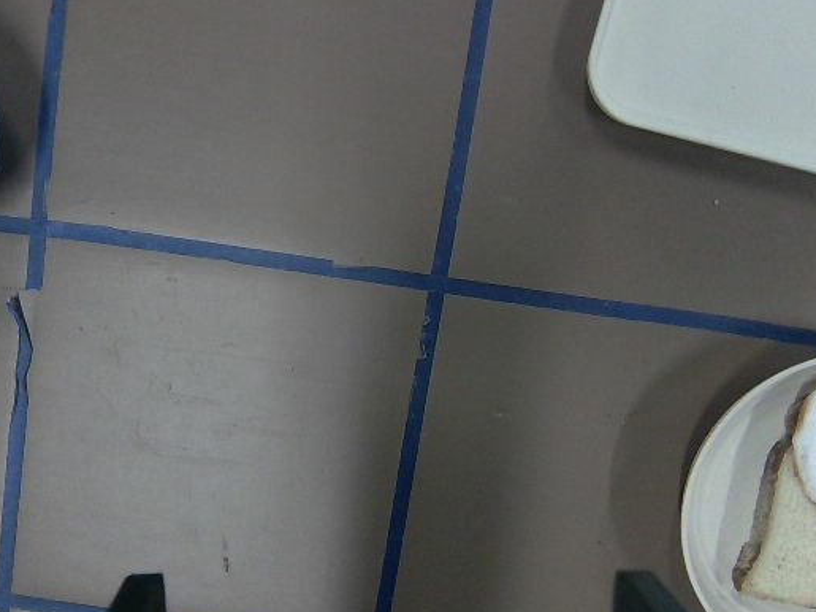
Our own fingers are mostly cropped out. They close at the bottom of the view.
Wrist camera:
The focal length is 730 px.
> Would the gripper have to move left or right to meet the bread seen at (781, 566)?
right
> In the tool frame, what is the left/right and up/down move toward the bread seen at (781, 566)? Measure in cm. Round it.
26 centimetres right, 12 centimetres down
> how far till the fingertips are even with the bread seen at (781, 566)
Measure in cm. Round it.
27 centimetres
